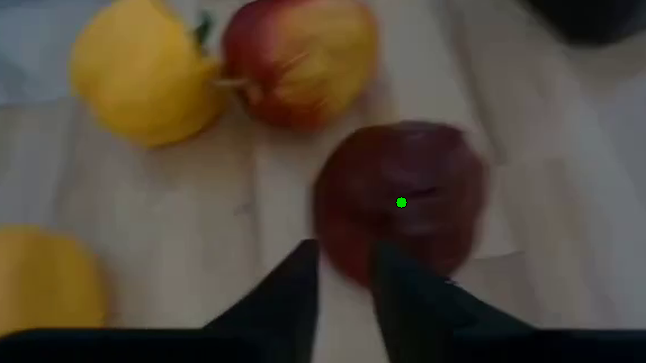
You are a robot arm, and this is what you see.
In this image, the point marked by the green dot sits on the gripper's right.
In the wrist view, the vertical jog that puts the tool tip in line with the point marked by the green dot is 0.3 inches up.
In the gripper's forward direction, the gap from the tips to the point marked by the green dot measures 0.9 inches.
